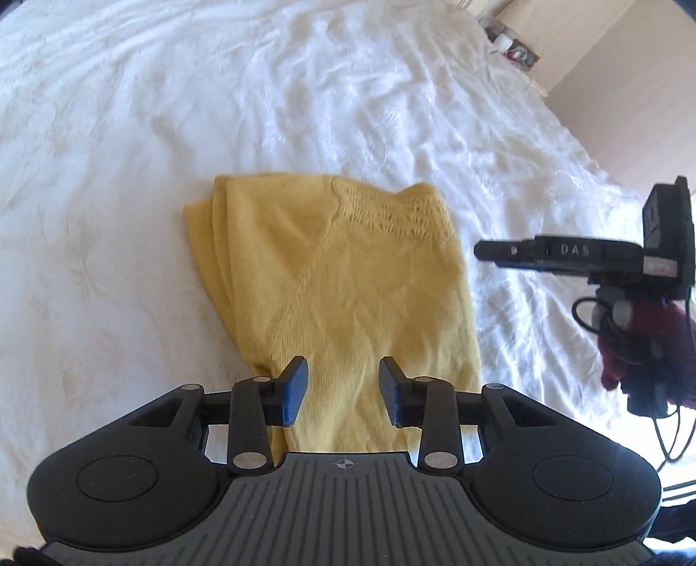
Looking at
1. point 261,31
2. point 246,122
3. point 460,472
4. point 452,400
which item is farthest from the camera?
point 261,31

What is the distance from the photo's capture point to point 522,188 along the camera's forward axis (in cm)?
43.5

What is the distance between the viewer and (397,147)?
1.251ft

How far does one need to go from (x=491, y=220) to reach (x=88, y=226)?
45.3 cm

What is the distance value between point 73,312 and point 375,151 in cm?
35.3

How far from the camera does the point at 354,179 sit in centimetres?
33.1

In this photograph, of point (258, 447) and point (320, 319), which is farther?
point (320, 319)

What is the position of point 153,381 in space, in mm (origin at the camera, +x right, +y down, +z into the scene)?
(-126, 60, 180)

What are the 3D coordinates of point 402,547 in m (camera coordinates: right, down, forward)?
(0.009, 0.041, 0.039)

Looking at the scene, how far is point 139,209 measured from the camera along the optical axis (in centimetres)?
21.8

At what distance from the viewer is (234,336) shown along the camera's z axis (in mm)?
209

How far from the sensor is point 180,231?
22.6cm

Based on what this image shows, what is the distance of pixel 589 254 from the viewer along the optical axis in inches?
6.75

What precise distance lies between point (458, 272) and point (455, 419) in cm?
21.9

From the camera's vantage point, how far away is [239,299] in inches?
8.09

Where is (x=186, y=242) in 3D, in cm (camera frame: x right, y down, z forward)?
(-12.1, -3.7, 22.5)

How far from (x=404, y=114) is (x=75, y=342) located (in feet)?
1.580

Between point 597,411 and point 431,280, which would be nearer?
point 431,280

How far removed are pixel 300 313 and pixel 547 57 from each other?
2.435m

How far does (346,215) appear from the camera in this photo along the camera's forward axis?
27.7 centimetres

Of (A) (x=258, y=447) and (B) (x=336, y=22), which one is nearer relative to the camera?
(A) (x=258, y=447)

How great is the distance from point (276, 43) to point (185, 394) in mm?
519

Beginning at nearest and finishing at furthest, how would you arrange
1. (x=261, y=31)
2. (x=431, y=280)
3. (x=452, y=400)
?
(x=452, y=400)
(x=431, y=280)
(x=261, y=31)
